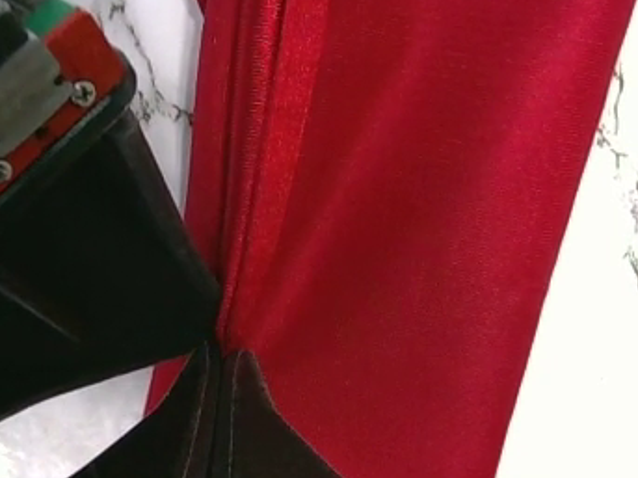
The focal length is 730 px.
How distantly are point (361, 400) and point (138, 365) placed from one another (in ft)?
0.198

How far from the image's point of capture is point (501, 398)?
0.172 m

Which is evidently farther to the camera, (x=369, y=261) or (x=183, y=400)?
(x=369, y=261)

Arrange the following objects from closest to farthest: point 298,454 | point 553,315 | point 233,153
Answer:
point 298,454 → point 233,153 → point 553,315

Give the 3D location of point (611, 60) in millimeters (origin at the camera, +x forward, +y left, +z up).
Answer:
(157, -60, 37)

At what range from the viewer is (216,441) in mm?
93

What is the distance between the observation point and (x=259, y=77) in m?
0.142

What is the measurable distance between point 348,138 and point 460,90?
0.082 feet

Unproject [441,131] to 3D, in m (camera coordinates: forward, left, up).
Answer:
(0.155, -0.025, 0.022)

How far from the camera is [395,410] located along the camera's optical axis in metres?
0.169

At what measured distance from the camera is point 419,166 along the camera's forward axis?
15.6cm

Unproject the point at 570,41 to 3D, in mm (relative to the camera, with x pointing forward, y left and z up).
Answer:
(154, -51, 40)

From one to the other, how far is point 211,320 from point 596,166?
9.0 centimetres

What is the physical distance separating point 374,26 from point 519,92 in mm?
33

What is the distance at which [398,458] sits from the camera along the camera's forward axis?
0.172 meters

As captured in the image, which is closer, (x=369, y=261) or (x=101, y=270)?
(x=101, y=270)

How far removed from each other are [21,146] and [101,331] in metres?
0.058

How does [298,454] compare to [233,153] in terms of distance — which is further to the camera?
[233,153]

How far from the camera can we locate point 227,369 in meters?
0.127

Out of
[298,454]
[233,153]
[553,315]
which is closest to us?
[298,454]

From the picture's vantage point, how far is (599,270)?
0.553ft

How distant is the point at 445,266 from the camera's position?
0.162 metres
